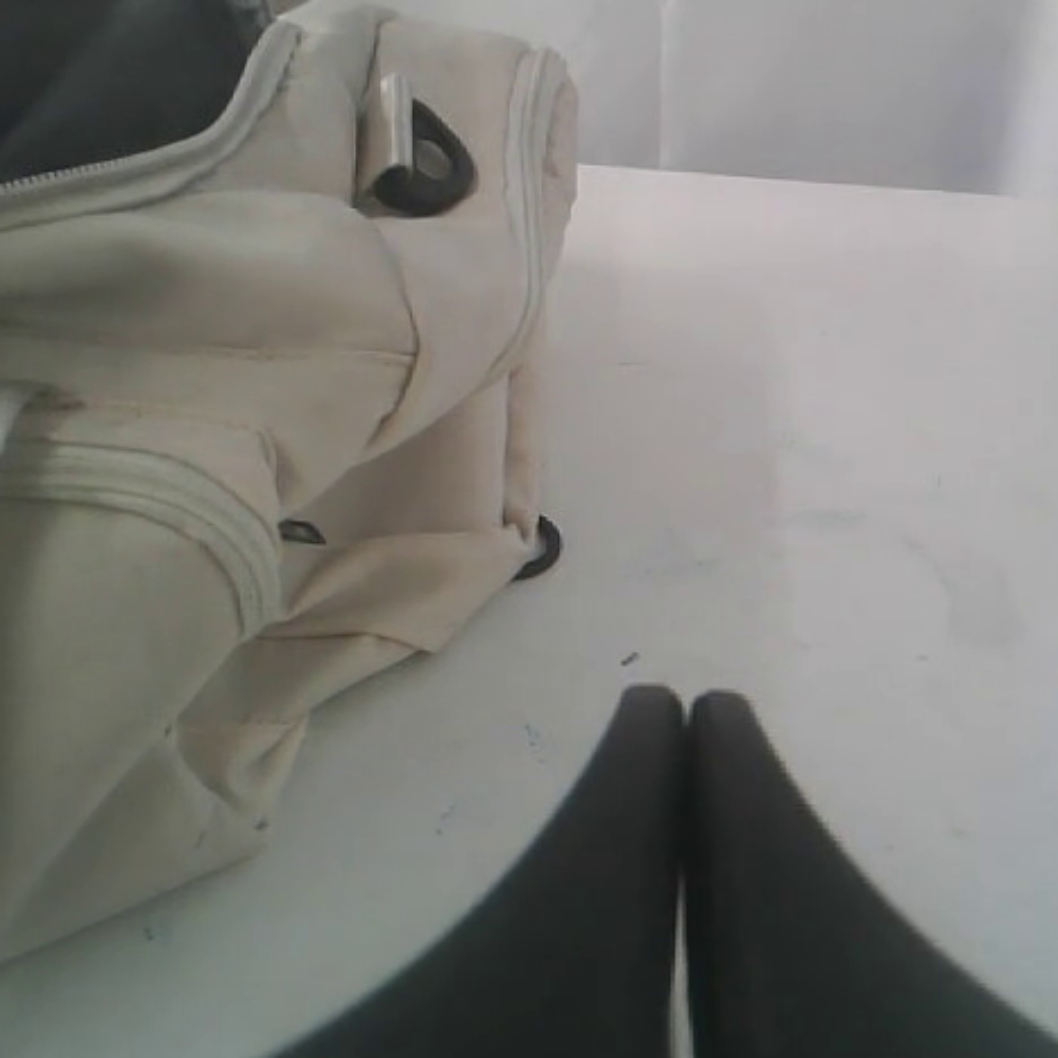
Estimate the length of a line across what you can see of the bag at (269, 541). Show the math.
True span ≈ 21.8 cm
Edge pixels: (269, 30), (269, 832)
Span in the image = 832 - 30 = 802 px
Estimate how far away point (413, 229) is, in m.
0.28
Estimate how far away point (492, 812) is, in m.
0.31
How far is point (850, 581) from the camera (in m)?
0.40
